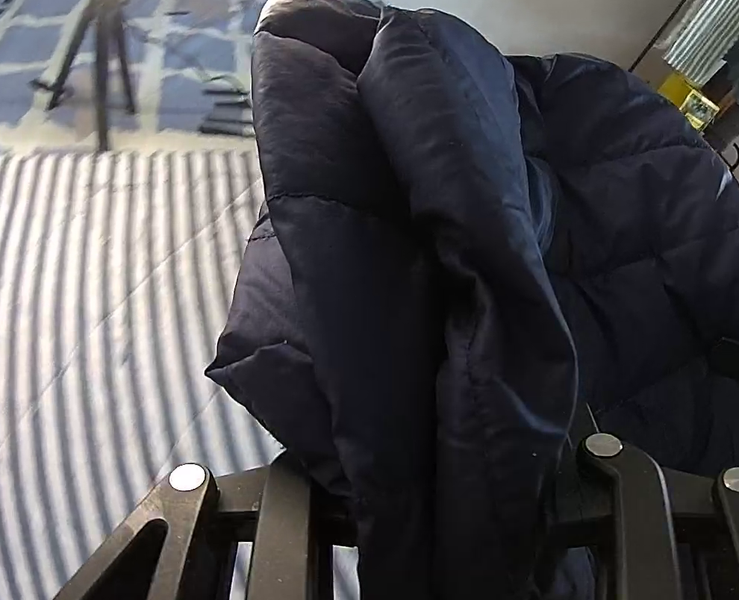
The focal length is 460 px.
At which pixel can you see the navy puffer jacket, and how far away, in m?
(459, 187), 0.084 m

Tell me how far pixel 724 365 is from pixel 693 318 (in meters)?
0.03

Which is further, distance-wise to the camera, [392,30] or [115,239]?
[115,239]

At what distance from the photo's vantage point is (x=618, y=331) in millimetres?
169

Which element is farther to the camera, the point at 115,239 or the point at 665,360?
the point at 115,239

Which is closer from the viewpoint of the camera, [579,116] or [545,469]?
[545,469]

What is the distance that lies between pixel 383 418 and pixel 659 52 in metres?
2.08

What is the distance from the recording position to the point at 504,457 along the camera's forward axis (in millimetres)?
74

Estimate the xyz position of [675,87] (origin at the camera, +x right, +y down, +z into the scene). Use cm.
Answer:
(143.0, -100.1, 166.5)

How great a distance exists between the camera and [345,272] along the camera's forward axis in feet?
0.28

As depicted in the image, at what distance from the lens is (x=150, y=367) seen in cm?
33.0

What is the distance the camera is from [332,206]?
3.45 inches

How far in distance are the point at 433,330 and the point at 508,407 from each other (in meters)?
0.02

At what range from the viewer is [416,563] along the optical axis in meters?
0.08

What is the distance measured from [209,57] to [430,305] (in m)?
0.72

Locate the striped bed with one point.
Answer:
(34, 292)

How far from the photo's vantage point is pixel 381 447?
0.260 ft

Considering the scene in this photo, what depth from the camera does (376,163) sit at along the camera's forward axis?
0.10 m

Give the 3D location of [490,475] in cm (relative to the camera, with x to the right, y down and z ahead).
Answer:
(2.0, 3.1, 7.5)
